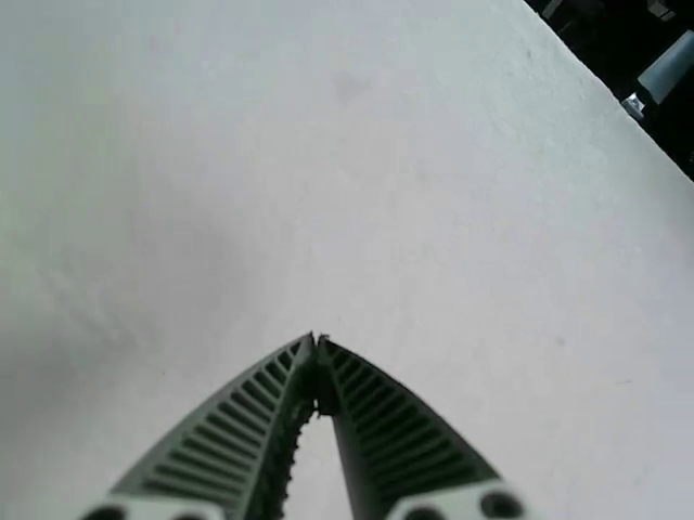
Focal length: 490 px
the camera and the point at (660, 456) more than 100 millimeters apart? Yes
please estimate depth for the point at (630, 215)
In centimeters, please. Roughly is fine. Approximately 27 centimeters.
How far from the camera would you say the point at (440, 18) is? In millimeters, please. It's roughly 272 millimeters from the lens.
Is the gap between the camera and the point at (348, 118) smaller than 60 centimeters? Yes
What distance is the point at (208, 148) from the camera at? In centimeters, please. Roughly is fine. Approximately 19 centimeters.
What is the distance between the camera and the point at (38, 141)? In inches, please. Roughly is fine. Approximately 7 inches.
